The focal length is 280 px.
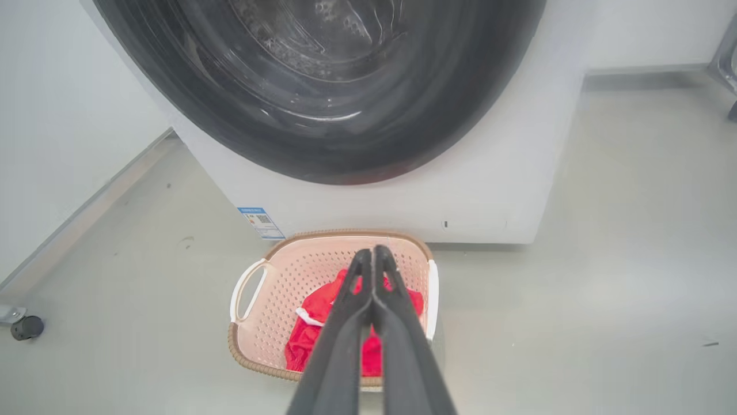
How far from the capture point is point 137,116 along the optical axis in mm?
853

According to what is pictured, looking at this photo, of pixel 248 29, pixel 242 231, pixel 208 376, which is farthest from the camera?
pixel 242 231

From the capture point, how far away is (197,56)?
1.087 ft

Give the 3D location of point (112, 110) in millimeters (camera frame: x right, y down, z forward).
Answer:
(-725, -337, 781)

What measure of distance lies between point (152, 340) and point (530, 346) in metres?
0.67

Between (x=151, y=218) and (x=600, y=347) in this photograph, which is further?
(x=151, y=218)

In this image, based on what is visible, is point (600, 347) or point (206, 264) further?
point (206, 264)

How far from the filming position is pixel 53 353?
55.1 cm

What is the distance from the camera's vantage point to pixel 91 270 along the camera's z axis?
26.78 inches

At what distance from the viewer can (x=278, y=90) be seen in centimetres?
38.6

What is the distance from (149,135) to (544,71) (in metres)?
1.09

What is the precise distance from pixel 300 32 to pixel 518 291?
0.50 metres

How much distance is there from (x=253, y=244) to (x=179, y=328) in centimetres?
21.6

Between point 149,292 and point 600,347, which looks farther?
point 149,292

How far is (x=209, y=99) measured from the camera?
345 millimetres

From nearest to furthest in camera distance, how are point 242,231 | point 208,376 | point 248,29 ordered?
point 248,29, point 208,376, point 242,231

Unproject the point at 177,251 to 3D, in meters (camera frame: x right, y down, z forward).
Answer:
(-0.452, 0.054, 0.669)

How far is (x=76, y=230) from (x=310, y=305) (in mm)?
771

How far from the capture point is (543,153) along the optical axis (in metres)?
0.37

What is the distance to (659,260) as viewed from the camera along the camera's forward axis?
40.3 centimetres

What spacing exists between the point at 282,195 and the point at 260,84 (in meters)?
0.18

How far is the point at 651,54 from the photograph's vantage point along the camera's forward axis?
0.69 m

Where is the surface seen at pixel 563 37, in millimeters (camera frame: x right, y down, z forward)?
(191, -186, 268)
